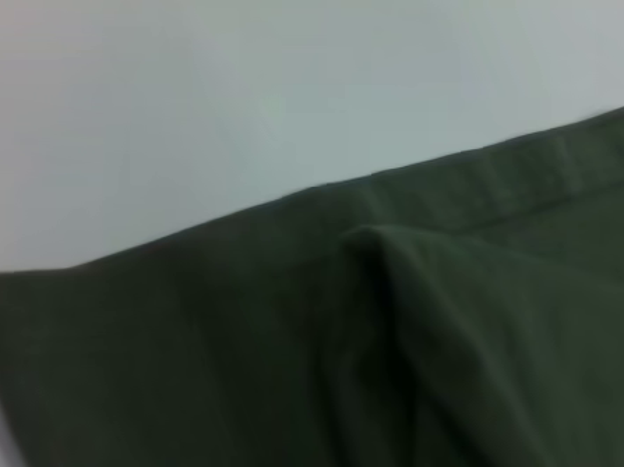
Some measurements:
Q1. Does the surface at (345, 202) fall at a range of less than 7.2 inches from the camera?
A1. No.

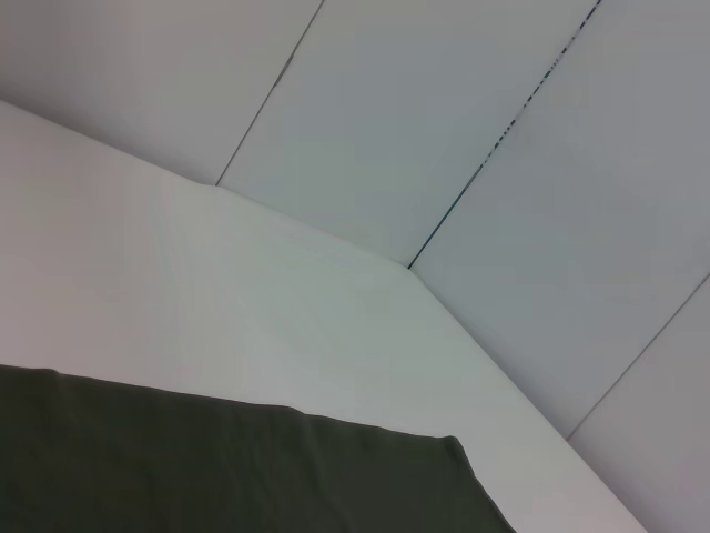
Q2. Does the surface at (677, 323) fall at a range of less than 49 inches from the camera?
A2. Yes.

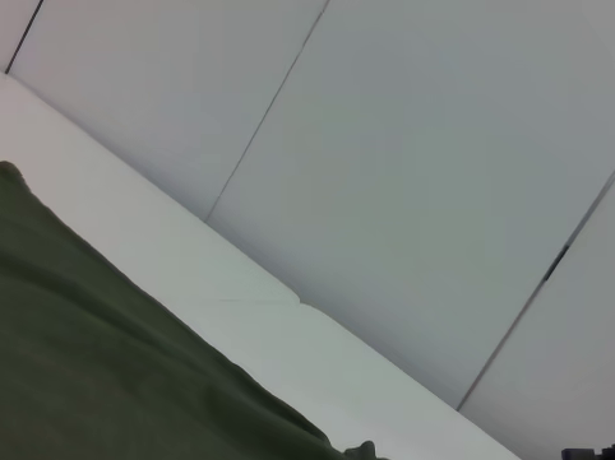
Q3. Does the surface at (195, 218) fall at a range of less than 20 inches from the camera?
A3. No.

